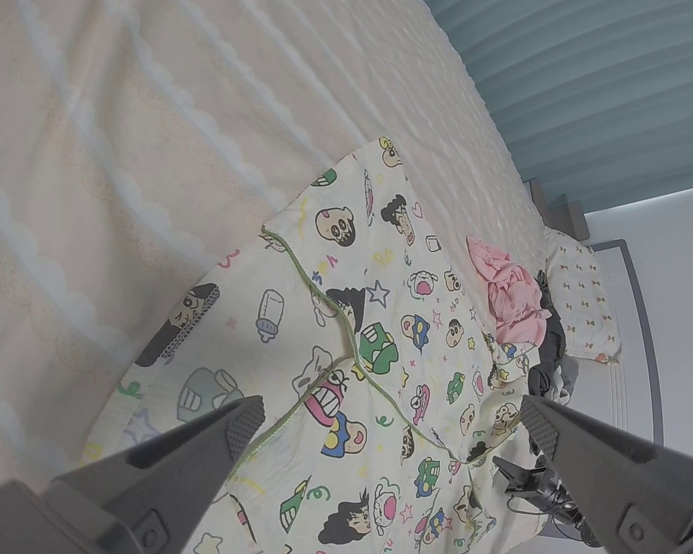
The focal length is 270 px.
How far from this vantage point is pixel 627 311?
0.87 meters

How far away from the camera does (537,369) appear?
0.62m

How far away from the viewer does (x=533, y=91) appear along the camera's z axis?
938 millimetres

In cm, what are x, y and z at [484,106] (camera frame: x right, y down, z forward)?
(52.3, -67.3, 86.8)

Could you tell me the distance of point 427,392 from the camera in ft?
1.00

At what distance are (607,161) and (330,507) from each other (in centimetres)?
192.5

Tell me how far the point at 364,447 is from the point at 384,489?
0.198 feet

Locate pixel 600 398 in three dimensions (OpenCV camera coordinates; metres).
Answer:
(1.041, 0.539, 0.794)

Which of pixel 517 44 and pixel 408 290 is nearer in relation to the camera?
pixel 408 290

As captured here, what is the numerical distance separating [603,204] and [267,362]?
2053mm

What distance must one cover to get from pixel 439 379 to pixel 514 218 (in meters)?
0.71

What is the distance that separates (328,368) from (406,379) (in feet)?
0.36

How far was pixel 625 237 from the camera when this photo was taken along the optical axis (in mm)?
1059

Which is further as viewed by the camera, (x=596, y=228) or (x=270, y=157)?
(x=596, y=228)

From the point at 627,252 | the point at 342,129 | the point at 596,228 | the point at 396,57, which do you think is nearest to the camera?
the point at 342,129

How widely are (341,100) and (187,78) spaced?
0.18 metres

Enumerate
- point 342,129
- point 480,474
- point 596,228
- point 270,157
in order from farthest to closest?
point 596,228 → point 480,474 → point 342,129 → point 270,157

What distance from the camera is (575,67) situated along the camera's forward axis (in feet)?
2.46

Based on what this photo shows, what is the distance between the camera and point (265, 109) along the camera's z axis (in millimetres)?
224

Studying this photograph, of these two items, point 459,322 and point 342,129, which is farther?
point 459,322

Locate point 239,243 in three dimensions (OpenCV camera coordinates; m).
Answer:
(-0.079, -0.024, 0.196)

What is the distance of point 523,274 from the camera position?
0.51 meters

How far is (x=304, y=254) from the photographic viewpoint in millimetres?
219
